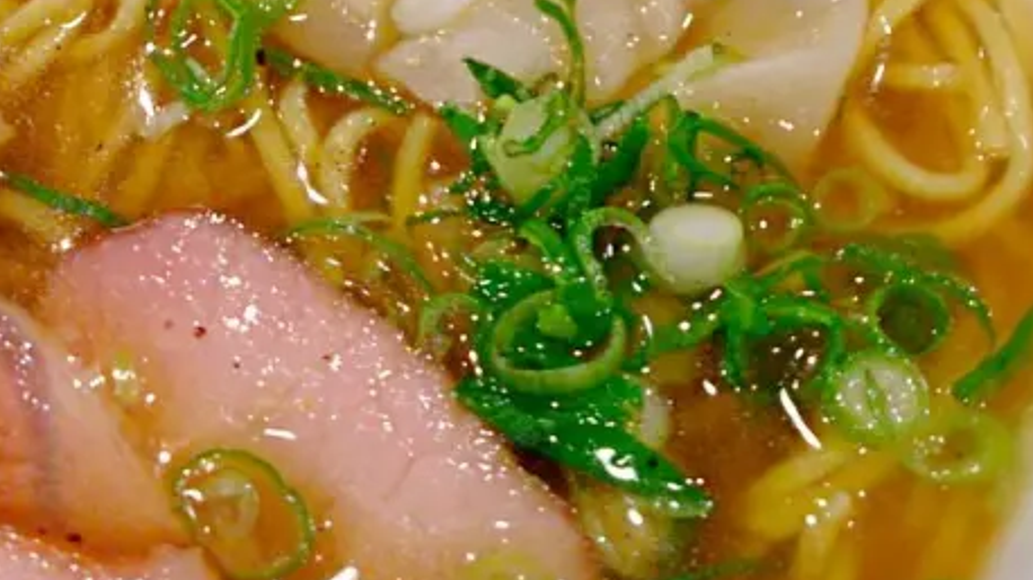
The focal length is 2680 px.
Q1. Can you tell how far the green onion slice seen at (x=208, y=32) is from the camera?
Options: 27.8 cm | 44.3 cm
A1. 27.8 cm

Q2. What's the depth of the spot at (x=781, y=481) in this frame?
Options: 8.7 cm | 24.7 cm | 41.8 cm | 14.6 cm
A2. 24.7 cm

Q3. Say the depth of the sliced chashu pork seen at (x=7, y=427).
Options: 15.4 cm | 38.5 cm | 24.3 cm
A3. 24.3 cm

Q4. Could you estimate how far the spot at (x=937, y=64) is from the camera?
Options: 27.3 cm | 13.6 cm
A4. 27.3 cm

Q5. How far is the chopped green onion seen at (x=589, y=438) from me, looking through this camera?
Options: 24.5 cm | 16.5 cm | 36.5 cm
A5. 24.5 cm

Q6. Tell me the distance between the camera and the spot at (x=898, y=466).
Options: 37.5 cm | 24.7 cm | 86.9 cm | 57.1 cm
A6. 24.7 cm

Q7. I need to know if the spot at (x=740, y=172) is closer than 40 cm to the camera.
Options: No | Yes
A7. Yes

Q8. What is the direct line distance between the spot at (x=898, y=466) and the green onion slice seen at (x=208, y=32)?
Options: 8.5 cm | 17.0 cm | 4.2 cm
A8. 8.5 cm

